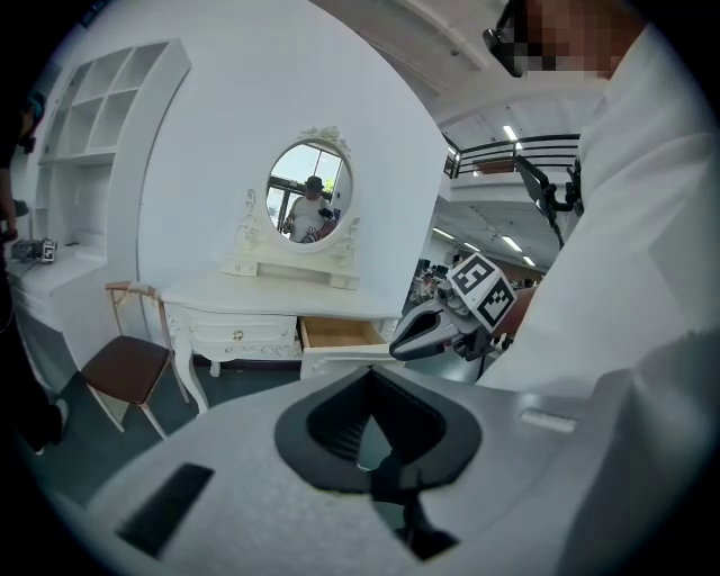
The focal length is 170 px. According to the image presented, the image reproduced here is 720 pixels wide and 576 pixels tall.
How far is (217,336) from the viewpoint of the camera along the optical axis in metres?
0.45

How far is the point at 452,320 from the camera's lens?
0.764 feet

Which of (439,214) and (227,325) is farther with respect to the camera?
(439,214)

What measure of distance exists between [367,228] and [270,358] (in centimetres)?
88.8

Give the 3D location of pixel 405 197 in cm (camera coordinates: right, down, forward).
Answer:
(30.3, -63.7, 109.3)

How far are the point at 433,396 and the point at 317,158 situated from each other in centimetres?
110.6

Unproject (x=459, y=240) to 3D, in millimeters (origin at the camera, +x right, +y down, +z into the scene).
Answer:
(3124, -1539, 4931)

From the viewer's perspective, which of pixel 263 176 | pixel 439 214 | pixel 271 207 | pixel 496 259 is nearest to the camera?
pixel 263 176

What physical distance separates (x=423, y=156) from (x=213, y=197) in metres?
1.37

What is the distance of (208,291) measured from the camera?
47.9 centimetres

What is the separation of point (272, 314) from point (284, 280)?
30.7 centimetres

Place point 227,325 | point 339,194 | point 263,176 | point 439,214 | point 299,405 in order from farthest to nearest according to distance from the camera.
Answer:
point 439,214, point 339,194, point 263,176, point 227,325, point 299,405

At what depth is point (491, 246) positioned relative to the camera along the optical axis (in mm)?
4809

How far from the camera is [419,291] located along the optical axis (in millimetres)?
4087

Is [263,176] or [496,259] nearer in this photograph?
[263,176]

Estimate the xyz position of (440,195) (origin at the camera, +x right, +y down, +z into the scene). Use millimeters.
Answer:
(1481, -1765, 2830)

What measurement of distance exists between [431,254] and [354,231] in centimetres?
485.0

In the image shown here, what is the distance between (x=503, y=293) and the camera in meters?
0.18

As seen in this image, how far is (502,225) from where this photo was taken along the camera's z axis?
3.22 m

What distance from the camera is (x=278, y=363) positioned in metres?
1.18

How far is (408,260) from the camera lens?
4.200 feet

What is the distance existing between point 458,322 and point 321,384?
213mm
